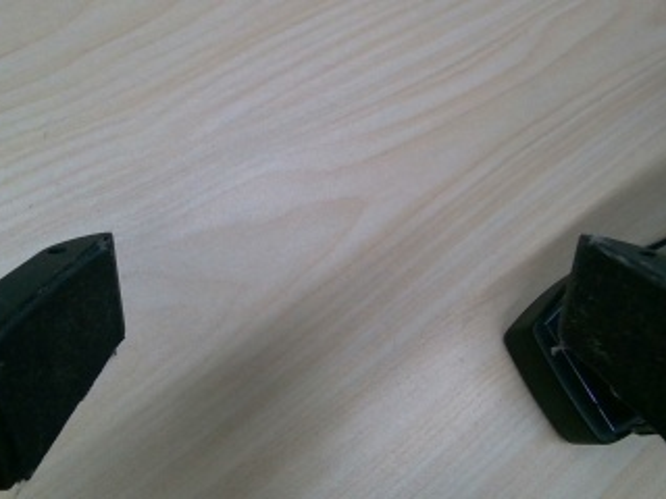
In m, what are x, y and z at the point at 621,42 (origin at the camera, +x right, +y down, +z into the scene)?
(0.146, -0.105, 0.235)

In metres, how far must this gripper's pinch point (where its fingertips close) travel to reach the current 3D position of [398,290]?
0.06

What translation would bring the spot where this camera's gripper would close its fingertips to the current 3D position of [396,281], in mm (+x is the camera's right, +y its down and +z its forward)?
(18, 5, 52)

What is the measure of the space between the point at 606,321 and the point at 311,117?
0.13 meters

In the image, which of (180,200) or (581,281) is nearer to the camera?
(581,281)

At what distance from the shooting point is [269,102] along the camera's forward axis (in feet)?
0.58

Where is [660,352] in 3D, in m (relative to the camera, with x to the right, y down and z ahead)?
(0.051, 0.016, 0.073)

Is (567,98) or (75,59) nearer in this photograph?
(75,59)

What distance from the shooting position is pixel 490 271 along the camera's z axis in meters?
0.18

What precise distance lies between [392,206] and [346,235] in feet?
0.07

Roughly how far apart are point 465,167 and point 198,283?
0.381ft

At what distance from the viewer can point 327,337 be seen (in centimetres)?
15.3

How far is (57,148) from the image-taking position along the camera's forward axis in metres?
0.15

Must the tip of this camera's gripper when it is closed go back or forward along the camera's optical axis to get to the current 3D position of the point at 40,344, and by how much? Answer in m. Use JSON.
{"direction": "back", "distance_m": 0.047}

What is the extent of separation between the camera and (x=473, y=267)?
0.17 m

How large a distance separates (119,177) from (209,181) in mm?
31

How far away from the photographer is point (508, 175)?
0.630 ft

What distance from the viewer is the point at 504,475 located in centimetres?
15.3

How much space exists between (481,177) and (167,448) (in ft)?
0.50

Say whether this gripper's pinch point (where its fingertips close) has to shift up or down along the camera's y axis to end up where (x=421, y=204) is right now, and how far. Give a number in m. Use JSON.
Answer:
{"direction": "up", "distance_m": 0.024}

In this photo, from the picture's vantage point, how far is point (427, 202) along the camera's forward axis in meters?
0.18

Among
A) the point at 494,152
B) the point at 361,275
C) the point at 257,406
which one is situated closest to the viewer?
the point at 257,406

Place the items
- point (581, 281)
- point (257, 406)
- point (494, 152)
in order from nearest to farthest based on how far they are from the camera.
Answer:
1. point (581, 281)
2. point (257, 406)
3. point (494, 152)

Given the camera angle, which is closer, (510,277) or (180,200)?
(180,200)

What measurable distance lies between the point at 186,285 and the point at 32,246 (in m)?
0.05

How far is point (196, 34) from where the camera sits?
0.18 metres

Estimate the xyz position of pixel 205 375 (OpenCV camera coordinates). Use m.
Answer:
(-0.040, 0.040, 0.140)
